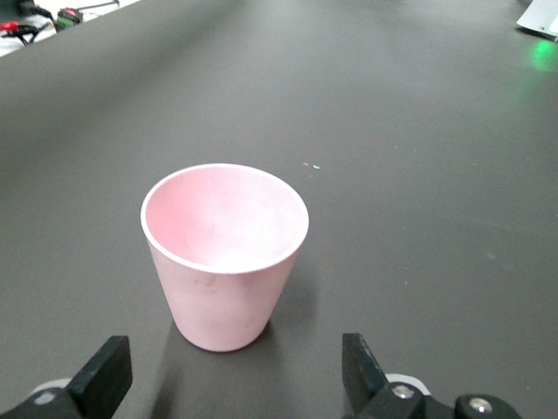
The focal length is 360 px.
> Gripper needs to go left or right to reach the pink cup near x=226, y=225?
left
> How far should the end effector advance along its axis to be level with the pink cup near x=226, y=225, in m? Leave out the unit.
0.054
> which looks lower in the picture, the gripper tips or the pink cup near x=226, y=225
the gripper tips
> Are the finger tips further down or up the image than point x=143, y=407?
up
